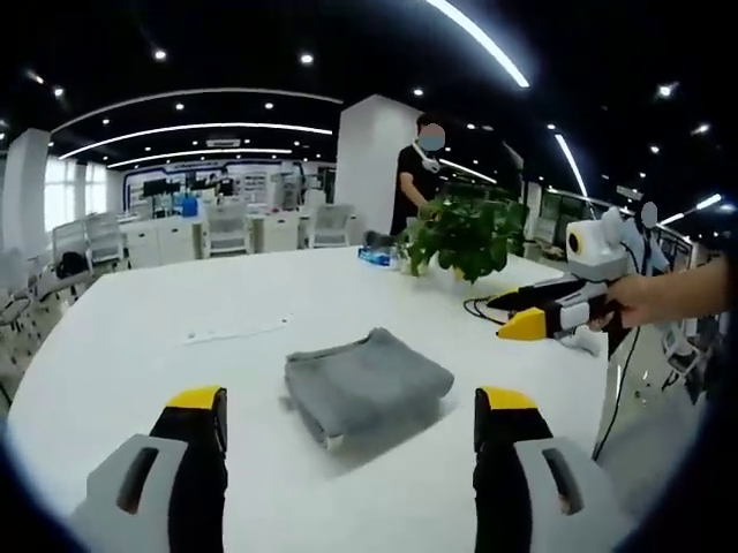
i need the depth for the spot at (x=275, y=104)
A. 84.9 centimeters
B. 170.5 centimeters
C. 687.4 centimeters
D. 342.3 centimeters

D. 342.3 centimeters

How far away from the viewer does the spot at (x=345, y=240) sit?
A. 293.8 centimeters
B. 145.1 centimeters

A. 293.8 centimeters

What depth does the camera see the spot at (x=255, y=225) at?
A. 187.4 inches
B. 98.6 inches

B. 98.6 inches

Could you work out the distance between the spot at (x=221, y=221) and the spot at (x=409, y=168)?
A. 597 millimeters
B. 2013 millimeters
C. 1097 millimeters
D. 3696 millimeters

B. 2013 millimeters

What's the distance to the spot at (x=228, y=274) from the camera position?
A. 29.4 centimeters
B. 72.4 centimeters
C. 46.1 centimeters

B. 72.4 centimeters

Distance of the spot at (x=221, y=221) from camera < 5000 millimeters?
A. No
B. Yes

B. Yes

